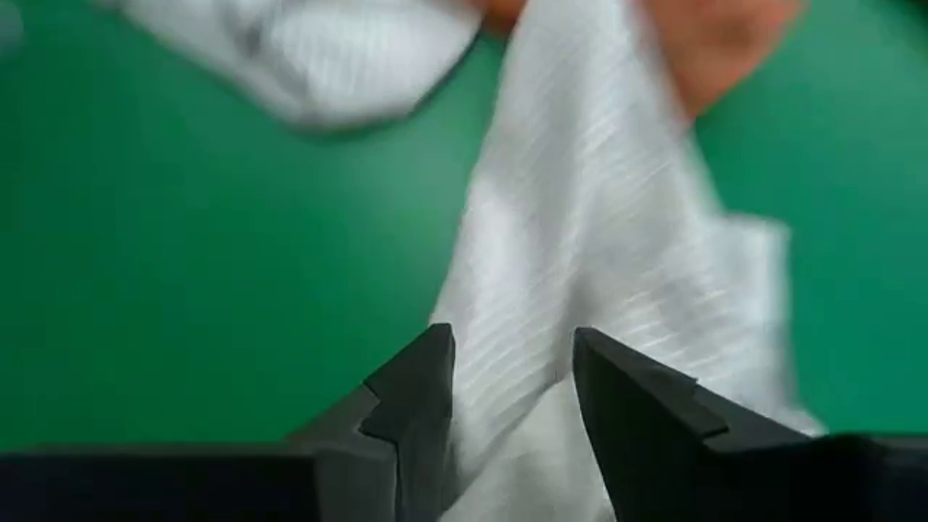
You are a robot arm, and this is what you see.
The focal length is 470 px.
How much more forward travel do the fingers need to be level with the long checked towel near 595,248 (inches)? 4.7
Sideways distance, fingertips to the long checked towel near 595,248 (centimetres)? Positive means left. -4.8
